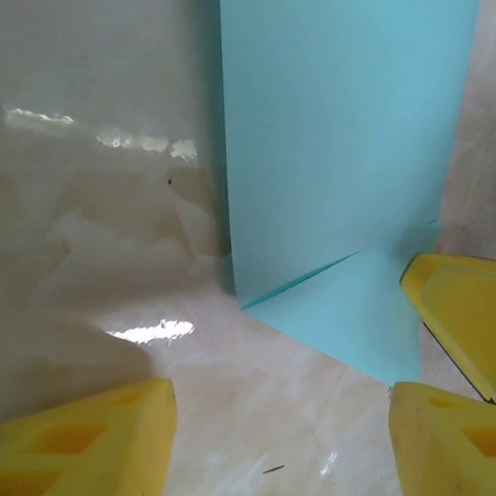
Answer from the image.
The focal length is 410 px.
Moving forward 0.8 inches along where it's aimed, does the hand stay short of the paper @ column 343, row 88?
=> Yes.
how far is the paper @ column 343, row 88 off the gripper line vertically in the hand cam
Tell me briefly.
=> 2.5 inches up in the tool frame.
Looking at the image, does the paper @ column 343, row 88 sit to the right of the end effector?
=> Yes.
